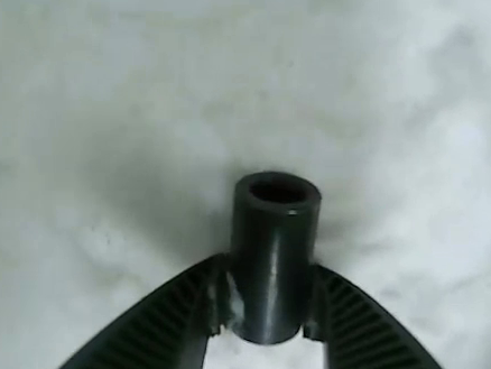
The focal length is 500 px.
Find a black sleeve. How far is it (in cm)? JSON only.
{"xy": [275, 234], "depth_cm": 9.7}
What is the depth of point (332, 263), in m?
0.111
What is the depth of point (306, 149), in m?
0.101
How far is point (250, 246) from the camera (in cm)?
10.0
